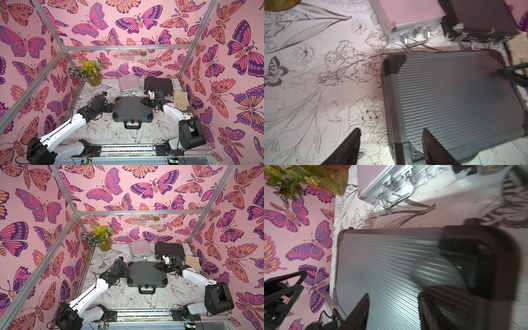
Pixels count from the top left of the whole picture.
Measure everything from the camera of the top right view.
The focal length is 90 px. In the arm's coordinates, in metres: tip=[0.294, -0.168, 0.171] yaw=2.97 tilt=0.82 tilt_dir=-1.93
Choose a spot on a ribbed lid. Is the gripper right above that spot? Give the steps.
Ribbed lid: at (456, 100)
Spot straight below the gripper: (380, 122)
Error right in the image ~ 0.148 m
Error up in the image ~ 0.043 m
Image right, in the arm's axes = (cos(yaw), sin(yaw)) = (cos(2.97), sin(2.97)) = (-0.985, 0.171)
Image up, in the arm's axes = (-sin(yaw), cos(yaw)) = (-0.171, -0.985)
Move = error right * image right + error up * image up = 0.148 * (-0.985, 0.171) + 0.043 * (-0.171, -0.985) = (-0.153, -0.017) m
New position = tip + move = (0.294, -0.168) + (-0.153, -0.017) = (0.141, -0.185) m
Distance to move = sqrt((-0.153)**2 + (-0.017)**2) = 0.154 m
Lined up (within 0.02 m)? 0.154 >= 0.02, so no
